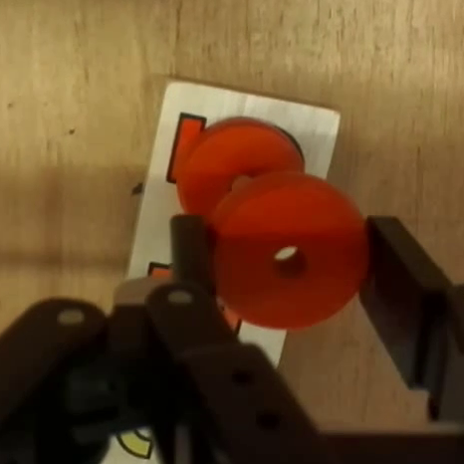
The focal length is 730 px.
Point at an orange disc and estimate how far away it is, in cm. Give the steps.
Position in the image: (292, 252)
Edge pixels: (282, 172), (297, 327)
Apparent size = sqrt((297 - 282)**2 + (327 - 172)**2) = 156 px
Real size ~ 3.5 cm
Depth = focal length * real size / apparent size = 730 * 3.5 / 156 = 16.4 cm
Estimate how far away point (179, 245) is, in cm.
15.1
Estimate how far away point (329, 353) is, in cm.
24.8
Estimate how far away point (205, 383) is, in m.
0.095
